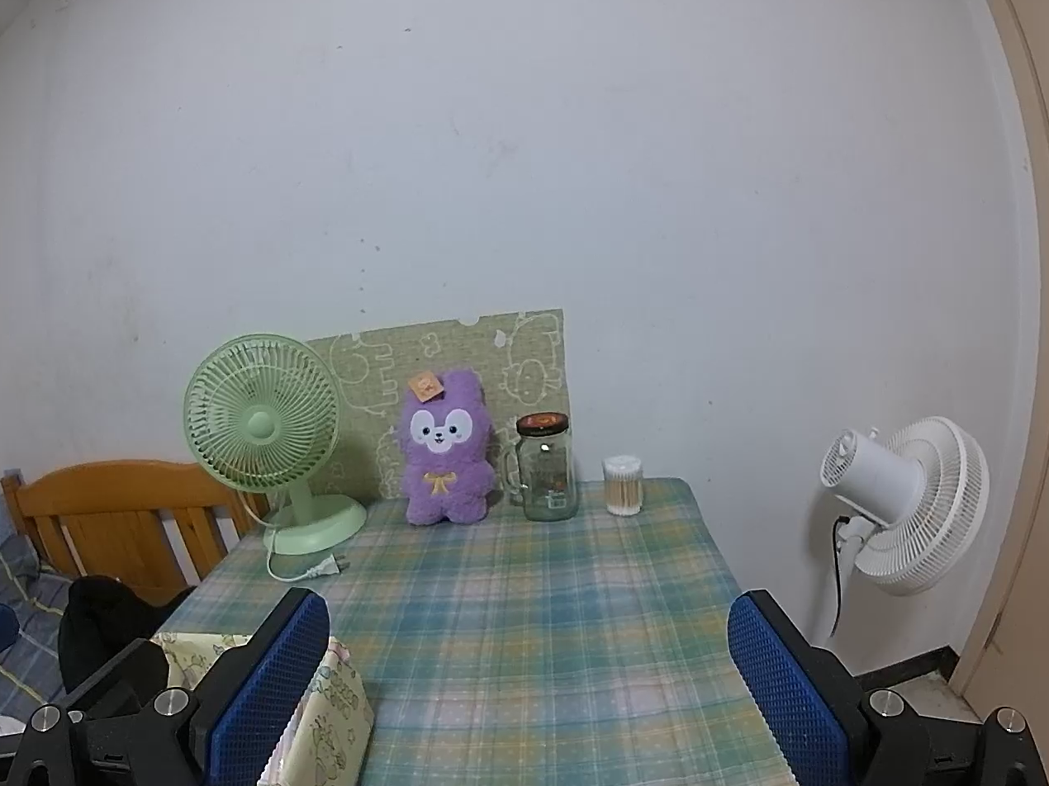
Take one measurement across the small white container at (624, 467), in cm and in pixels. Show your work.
Actual size ≈ 8.3 cm
Edge pixels: (622, 456), (622, 515)
Size in pixels = 515 - 456 = 59 px
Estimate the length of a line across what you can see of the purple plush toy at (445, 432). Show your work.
Actual size ≈ 21.6 cm
Edge pixels: (443, 373), (450, 519)
Size in pixels = sqrt((450 - 443)^2 + (519 - 373)^2) = 146 px
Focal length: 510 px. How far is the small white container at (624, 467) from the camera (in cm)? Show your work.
Distance from the camera = focal length * actual size / size in pixels = 510 * 8.3 / 59 = 71.7 cm
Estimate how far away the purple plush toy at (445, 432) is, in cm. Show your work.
Distance from the camera = focal length * actual size / size in pixels = 510 * 21.6 / 146 = 75.5 cm
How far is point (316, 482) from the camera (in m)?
0.837
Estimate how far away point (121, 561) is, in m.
0.887
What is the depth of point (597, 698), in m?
0.395
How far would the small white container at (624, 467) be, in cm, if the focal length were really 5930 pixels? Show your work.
Distance from the camera = focal length * actual size / size in pixels = 5930 * 8.3 / 59 = 834.2 cm
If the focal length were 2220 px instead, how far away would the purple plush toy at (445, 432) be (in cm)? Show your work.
Distance from the camera = focal length * actual size / size in pixels = 2220 * 21.6 / 146 = 328.4 cm
